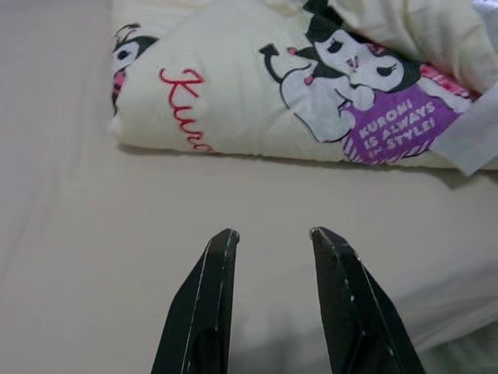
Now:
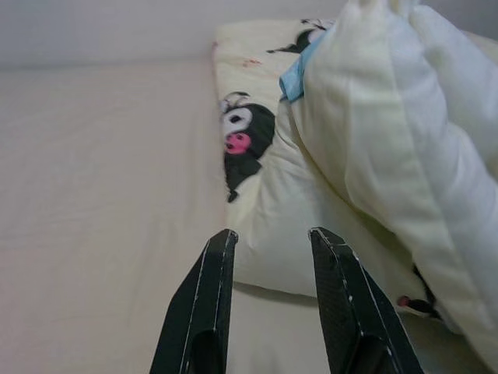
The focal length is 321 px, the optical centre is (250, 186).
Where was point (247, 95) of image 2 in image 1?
[138, 27]
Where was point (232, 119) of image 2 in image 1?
[120, 56]
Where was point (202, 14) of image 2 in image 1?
out of view
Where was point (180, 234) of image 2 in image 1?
[62, 189]
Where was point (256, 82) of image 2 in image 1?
[151, 12]
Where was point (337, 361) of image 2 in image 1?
on the gripper
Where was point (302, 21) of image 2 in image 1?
out of view
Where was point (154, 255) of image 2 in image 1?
[31, 216]
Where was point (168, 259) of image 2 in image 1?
[47, 217]
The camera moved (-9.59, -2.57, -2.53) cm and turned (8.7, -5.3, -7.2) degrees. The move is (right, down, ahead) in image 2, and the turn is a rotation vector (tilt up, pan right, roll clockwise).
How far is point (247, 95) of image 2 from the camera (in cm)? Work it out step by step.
In image 1: (138, 27)
Lens distortion: small
Without the rotation = (138, 27) rotated by (-8.7, 5.3, 7.2) degrees = (192, 77)
Disparity in x = 192 - 247 = -55 px
Pixels from centre = 192 - 250 = -58 px
Depth = (focal length * move right - pixels from centre * move ahead) / disparity = (321 * (-9.59) - (-58) * (-2.53)) / (-55) = (-3078.39 - 146.74) / (-55) = -3225.13 / (-55) = 58.6 cm
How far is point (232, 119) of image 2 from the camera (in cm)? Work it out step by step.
In image 1: (120, 56)
Lens distortion: small
Without the rotation = (120, 56) rotated by (-8.7, 5.3, 7.2) degrees = (172, 101)
Disparity in x = 172 - 232 = -60 px
Pixels from centre = 172 - 250 = -78 px
Depth = (focal length * move right - pixels from centre * move ahead) / disparity = (321 * (-9.59) - (-78) * (-2.53)) / (-60) = (-3078.39 - 197.34) / (-60) = -3275.73 / (-60) = 54.6 cm
